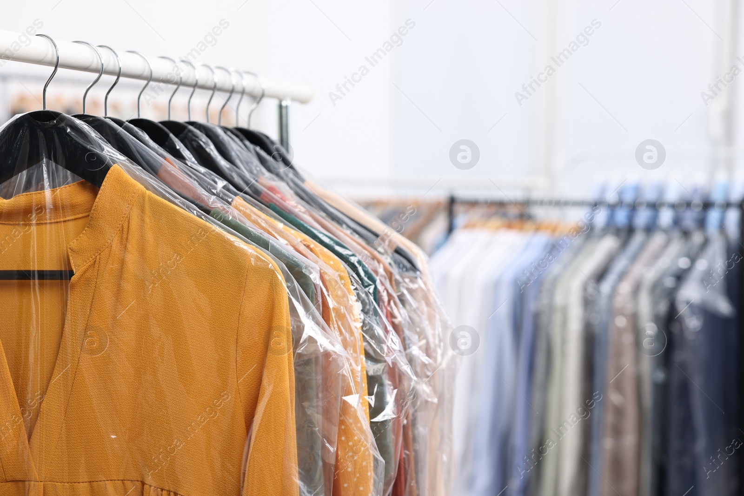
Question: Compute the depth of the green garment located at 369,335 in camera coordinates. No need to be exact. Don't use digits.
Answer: One thousand one hundred thirty millimetres

